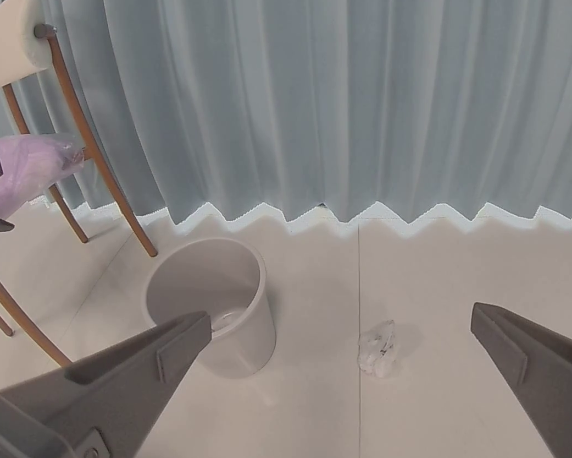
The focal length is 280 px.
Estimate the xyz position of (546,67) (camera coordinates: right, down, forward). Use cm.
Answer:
(60.9, -36.3, 41.7)

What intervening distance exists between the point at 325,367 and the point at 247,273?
0.259 m

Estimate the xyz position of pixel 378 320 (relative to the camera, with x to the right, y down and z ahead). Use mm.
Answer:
(206, 218, 634)

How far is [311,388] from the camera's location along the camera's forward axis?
0.563 metres

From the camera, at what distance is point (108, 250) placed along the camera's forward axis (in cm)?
94.6

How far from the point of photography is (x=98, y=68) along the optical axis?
674 mm

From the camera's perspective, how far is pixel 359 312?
660mm

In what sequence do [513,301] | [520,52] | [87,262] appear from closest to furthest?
1. [520,52]
2. [513,301]
3. [87,262]

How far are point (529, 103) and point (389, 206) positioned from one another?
497mm

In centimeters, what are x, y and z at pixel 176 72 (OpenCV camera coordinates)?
(-32.0, -41.4, 70.3)

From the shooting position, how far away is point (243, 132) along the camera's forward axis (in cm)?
79.9

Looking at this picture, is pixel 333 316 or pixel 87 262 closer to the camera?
pixel 333 316

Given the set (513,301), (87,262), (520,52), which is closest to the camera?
(520,52)

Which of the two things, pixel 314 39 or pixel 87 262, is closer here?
pixel 314 39

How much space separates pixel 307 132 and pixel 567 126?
0.730 m

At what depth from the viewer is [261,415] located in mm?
539

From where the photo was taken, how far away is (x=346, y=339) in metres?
0.621

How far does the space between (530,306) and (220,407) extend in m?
0.741

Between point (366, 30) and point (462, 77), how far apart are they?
253 millimetres

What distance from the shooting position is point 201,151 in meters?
0.845

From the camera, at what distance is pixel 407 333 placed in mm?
594

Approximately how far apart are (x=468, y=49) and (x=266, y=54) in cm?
46.2
